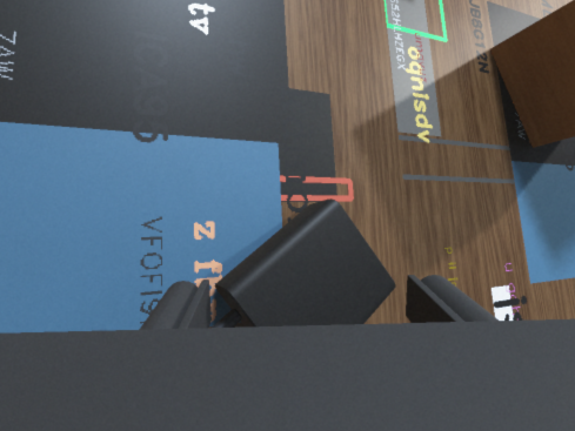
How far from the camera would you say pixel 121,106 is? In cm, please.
around 10.5 cm
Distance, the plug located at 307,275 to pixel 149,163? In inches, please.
around 2.5 in
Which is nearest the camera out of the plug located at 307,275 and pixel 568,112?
the plug located at 307,275
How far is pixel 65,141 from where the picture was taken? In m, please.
around 0.098 m
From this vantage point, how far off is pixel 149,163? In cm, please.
around 10.7 cm
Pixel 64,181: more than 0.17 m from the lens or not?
no
